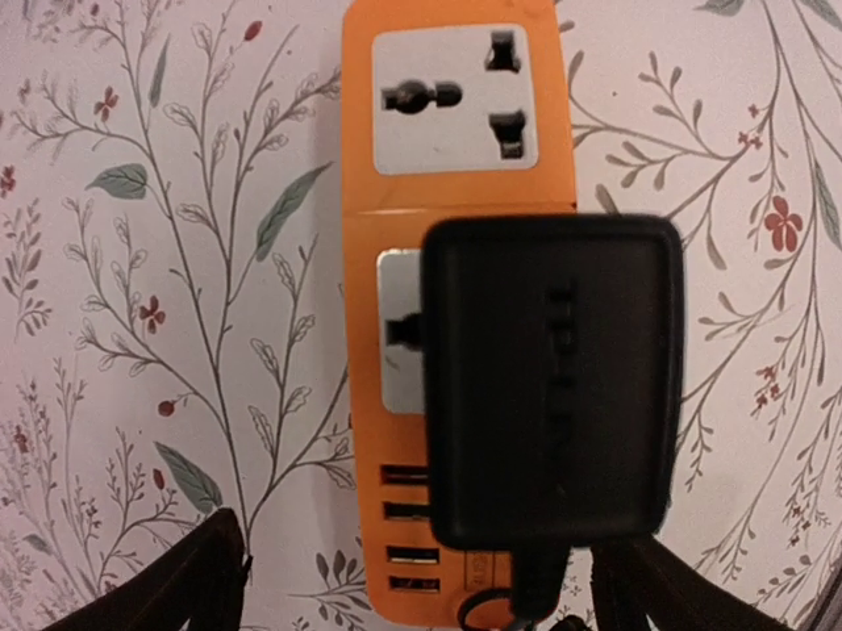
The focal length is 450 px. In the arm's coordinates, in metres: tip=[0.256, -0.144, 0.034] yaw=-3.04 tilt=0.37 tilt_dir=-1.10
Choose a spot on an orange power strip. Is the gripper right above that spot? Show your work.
Orange power strip: at (419, 581)
Spot straight below the gripper: (419, 538)
Gap right in the picture ≈ 0.000 m
Gap up in the picture ≈ -0.014 m
Picture right, in the arm's axes = (cos(yaw), sin(yaw)) = (cos(-3.04), sin(-3.04)) = (-0.995, -0.101)
Picture up, in the arm's axes = (-sin(yaw), cos(yaw)) = (0.101, -0.995)
Move = gap right × picture right + gap up × picture up = 0.000 × (-0.995, -0.101) + (-0.014) × (0.101, -0.995) = (-0.001, 0.014) m
Goal = tip + move = (0.256, -0.144) + (-0.001, 0.014) = (0.255, -0.130) m
Distance to move = √((-0.001)² + 0.014²) = 0.014 m
Lined up (within 0.02 m)? 0.014 < 0.02, so yes
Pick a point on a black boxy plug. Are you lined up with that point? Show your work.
Black boxy plug: at (554, 318)
Spot straight below the gripper: (419, 538)
Gap right in the picture ≈ 0.020 m
Gap up in the picture ≈ 0.054 m
Picture right, in the arm's axes = (cos(yaw), sin(yaw)) = (cos(-3.04), sin(-3.04)) = (-0.995, -0.101)
Picture up, in the arm's axes = (-sin(yaw), cos(yaw)) = (0.101, -0.995)
Move = gap right × picture right + gap up × picture up = 0.020 × (-0.995, -0.101) + 0.054 × (0.101, -0.995) = (-0.014, -0.056) m
Goal = tip + move = (0.256, -0.144) + (-0.014, -0.056) = (0.242, -0.200) m
Distance to move = √((-0.014)² + (-0.056)²) = 0.058 m
Lined up (within 0.02 m)? 0.058 ≥ 0.02, so no
